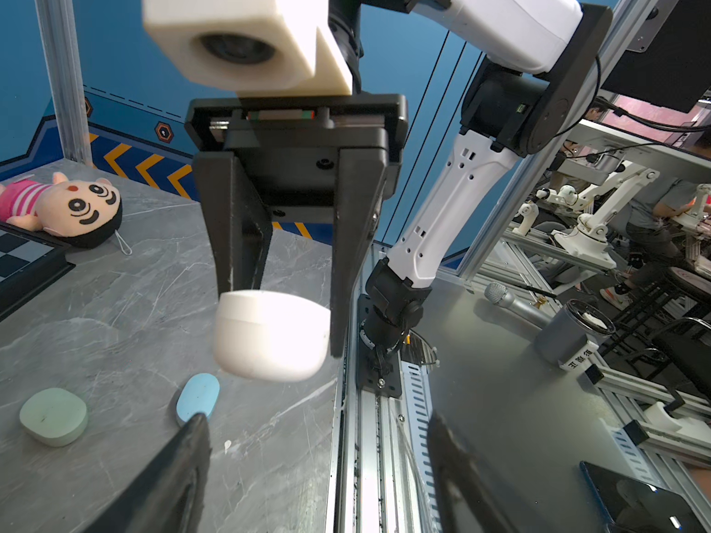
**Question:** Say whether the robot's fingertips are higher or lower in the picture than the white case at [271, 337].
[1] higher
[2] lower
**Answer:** 2

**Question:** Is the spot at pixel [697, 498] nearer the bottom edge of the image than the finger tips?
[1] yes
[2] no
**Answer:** 1

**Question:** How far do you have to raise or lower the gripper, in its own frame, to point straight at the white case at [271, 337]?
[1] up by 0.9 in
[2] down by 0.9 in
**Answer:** 1

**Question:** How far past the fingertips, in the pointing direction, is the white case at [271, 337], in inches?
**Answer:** 0.6 in

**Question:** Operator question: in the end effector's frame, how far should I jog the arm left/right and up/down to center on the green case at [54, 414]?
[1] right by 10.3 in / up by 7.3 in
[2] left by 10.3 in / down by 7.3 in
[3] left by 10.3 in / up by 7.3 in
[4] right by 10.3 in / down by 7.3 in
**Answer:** 2

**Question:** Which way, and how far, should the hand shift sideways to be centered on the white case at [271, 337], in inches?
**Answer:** left by 0.6 in

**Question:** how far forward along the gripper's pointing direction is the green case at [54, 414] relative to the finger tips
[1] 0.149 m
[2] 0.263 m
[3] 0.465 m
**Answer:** 1

